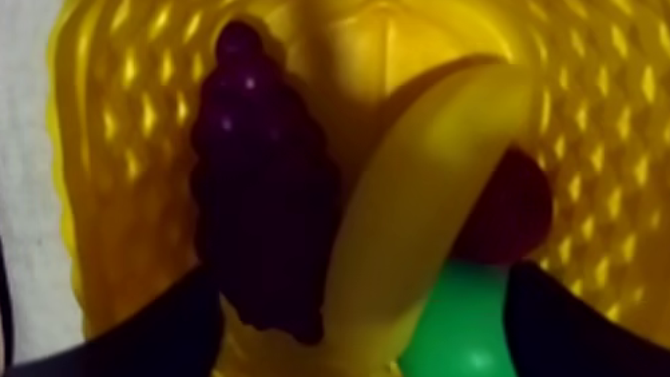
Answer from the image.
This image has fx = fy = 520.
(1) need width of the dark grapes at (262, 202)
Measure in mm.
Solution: My estimate is 51 millimeters.
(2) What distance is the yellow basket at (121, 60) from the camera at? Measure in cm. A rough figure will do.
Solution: The depth is 12 centimeters.
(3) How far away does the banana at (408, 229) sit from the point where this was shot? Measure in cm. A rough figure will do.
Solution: Depth: 17 centimeters.
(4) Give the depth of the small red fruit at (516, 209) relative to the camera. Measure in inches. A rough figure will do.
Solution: About 8 inches.
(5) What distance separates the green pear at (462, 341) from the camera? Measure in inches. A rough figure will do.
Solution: The camera is 7 inches from the green pear at (462, 341).
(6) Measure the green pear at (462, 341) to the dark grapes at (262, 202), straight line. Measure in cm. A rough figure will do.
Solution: They're about 9 centimeters apart.
